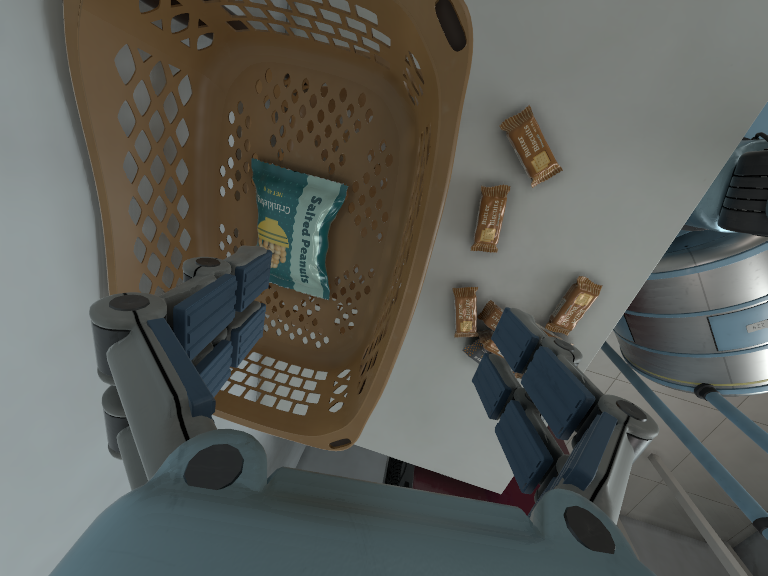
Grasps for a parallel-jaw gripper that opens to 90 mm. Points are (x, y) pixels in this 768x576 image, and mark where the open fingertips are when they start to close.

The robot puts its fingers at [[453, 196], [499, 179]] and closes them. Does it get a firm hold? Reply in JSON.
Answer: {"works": false, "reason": "slips"}

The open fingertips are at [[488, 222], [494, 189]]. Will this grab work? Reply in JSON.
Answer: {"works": false, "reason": "too_narrow"}

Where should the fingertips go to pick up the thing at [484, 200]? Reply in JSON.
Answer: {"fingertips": [[470, 217], [506, 220]]}

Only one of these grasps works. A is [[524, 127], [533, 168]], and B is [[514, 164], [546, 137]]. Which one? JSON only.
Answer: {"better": "B", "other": "too_narrow"}

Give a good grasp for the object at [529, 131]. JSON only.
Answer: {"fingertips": [[510, 161], [548, 135]]}

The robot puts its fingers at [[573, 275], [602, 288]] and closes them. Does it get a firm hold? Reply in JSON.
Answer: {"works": false, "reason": "off_balance"}

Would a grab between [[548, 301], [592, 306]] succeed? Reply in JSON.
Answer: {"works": true}

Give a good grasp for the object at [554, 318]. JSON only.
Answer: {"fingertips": [[546, 301], [586, 318]]}

